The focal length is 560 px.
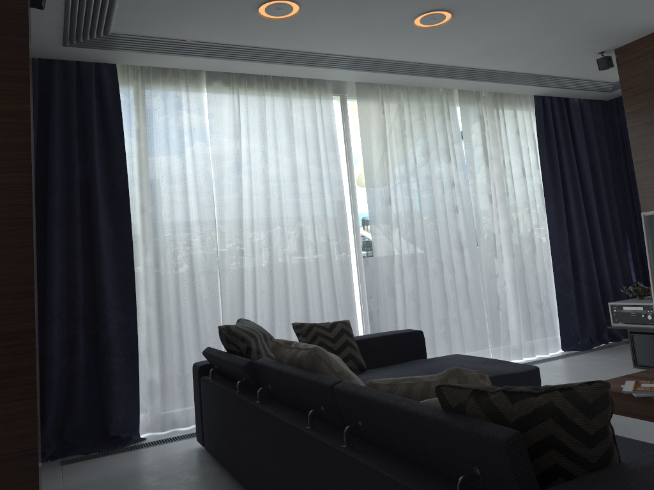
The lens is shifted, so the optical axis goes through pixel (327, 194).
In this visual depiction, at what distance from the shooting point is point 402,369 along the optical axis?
353 cm

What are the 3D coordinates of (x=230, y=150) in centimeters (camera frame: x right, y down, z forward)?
(-74, -34, 435)

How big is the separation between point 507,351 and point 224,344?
3.09 meters

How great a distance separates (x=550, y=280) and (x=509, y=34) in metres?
2.62

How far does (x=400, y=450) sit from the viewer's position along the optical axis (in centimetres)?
159

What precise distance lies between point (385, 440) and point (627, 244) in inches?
212

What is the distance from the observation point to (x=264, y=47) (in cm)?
391

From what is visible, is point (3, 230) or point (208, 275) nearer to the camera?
point (3, 230)

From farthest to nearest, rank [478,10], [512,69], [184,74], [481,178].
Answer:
[481,178] → [512,69] → [184,74] → [478,10]

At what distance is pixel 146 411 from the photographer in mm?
3822

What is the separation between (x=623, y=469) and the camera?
3.93 feet

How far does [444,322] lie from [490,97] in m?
2.24

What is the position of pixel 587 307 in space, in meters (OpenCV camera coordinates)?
(2.59, 1.12, 5.62)

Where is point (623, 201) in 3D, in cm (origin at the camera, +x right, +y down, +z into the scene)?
(321, 8, 610)

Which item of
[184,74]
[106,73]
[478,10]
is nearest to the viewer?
[478,10]

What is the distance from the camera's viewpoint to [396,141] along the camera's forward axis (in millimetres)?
5002

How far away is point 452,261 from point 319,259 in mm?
1276

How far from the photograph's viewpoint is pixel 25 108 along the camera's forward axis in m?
2.20

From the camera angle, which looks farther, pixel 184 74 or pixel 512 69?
pixel 512 69

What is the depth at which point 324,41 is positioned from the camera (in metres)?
3.91

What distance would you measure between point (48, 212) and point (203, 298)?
119cm

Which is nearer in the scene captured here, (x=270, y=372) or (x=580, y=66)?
(x=270, y=372)

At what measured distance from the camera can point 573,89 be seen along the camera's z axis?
5.66 meters
